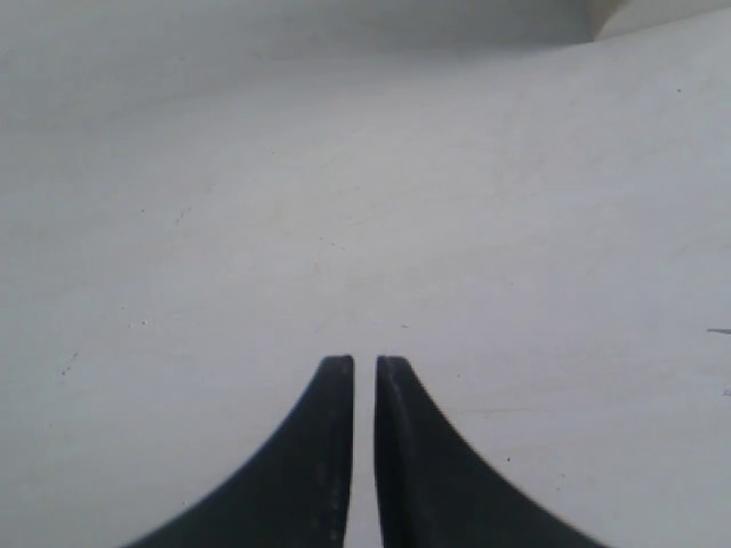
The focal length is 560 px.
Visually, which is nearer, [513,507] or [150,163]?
[513,507]

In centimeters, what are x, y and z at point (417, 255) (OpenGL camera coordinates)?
(3.1, -0.4, -31.9)

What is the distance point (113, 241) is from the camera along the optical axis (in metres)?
0.349

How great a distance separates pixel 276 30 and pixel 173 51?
0.214ft

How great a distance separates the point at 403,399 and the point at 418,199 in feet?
0.754

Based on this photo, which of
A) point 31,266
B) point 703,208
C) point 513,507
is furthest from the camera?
point 31,266

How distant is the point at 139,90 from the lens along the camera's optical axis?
0.344 m

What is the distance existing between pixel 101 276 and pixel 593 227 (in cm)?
29.1

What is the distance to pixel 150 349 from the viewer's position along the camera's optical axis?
34.7 centimetres

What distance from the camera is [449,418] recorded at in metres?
0.319

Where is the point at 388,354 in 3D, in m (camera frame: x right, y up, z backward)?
(0.015, -0.061, -0.324)

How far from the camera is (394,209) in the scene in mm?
321

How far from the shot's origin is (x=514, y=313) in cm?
31.1

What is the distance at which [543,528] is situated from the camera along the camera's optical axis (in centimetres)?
6.2

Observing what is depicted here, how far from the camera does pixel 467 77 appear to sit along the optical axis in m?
0.312

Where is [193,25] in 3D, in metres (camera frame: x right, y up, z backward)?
(-0.101, 0.133, -0.337)

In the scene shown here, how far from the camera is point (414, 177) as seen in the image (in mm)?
318

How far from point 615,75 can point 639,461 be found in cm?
20.6

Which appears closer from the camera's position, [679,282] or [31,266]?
[679,282]

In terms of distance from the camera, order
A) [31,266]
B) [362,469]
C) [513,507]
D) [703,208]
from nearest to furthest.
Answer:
[513,507] → [703,208] → [362,469] → [31,266]

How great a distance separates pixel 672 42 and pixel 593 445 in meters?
0.217

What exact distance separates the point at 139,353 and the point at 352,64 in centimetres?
21.6

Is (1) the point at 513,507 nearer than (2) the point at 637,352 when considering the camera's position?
Yes
